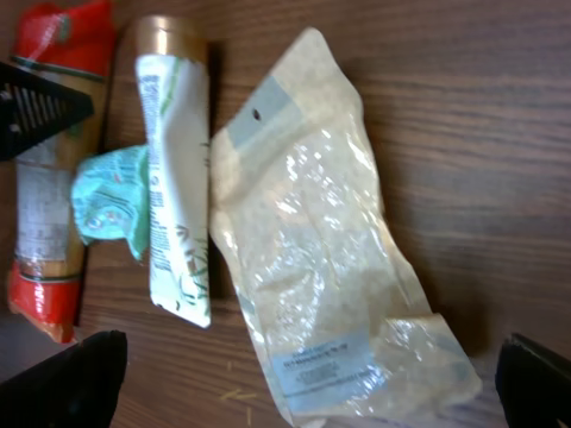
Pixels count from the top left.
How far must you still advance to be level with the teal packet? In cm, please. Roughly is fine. 21 centimetres
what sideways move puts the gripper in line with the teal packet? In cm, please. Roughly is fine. Left 16 centimetres
